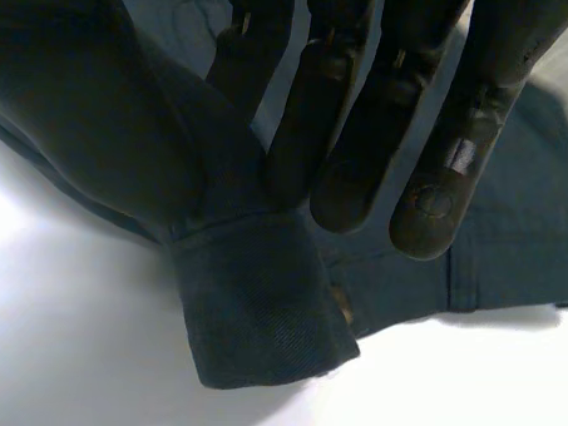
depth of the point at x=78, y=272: 0.168 m
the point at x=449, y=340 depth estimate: 0.260 m
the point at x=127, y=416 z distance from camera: 0.153 m
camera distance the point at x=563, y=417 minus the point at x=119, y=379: 0.130 m
